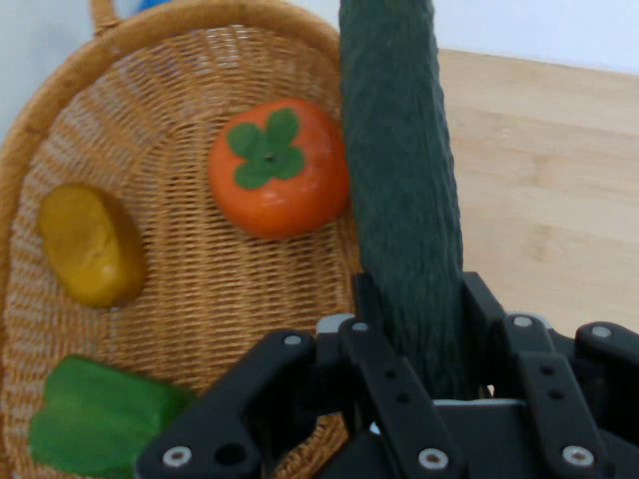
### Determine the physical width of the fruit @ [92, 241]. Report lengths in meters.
about 0.058 m

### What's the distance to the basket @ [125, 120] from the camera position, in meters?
about 0.448 m

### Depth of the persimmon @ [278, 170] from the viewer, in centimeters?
about 35.1 cm

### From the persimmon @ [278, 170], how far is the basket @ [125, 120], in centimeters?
about 16.1 cm

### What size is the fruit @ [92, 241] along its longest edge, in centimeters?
about 8.6 cm

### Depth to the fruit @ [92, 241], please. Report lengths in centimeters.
about 37.8 cm

